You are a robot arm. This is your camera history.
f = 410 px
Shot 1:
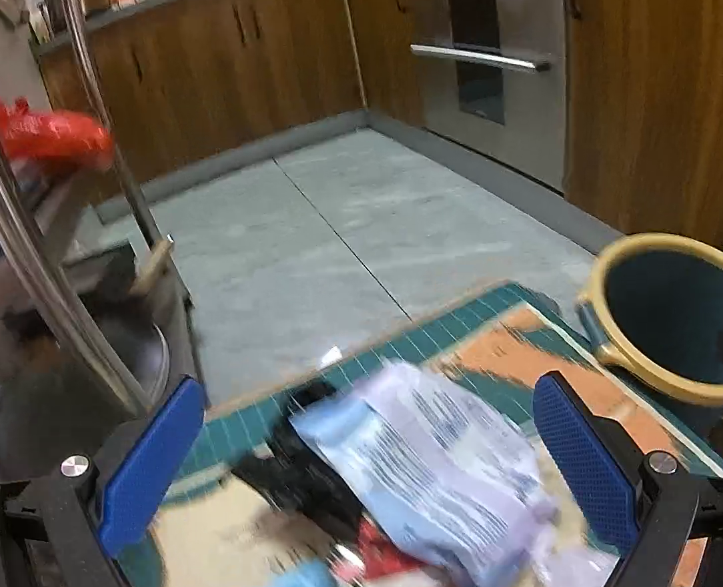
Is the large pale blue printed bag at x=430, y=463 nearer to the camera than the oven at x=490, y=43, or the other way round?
the large pale blue printed bag
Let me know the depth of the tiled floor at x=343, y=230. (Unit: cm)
107.1 centimetres
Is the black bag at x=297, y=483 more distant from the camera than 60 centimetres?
no
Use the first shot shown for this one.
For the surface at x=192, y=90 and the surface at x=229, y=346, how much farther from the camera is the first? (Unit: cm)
49.8 centimetres
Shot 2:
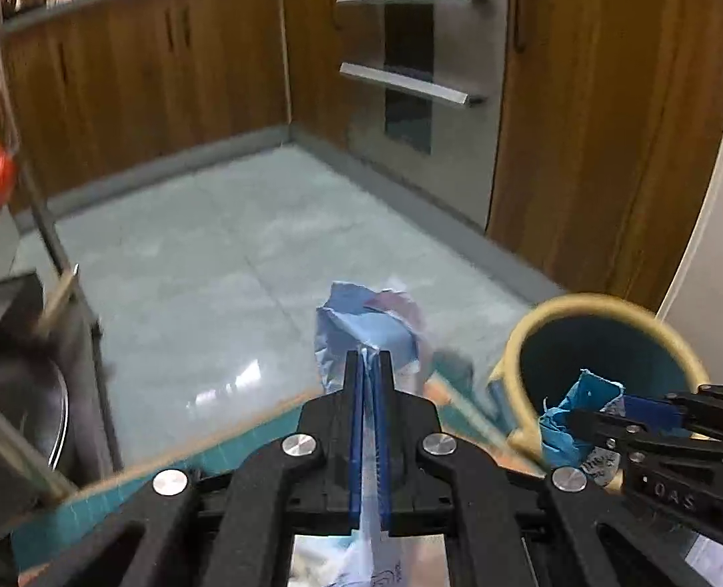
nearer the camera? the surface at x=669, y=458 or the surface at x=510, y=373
the surface at x=669, y=458
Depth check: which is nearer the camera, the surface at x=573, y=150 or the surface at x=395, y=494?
the surface at x=395, y=494
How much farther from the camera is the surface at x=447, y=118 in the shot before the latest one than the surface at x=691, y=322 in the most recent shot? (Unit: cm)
71.7 centimetres
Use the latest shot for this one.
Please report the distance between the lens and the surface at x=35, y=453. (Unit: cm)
27.0 centimetres
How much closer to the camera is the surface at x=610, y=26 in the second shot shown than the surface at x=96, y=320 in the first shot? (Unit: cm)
13.6 centimetres
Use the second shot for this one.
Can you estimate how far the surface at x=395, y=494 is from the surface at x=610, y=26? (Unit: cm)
66.0 centimetres
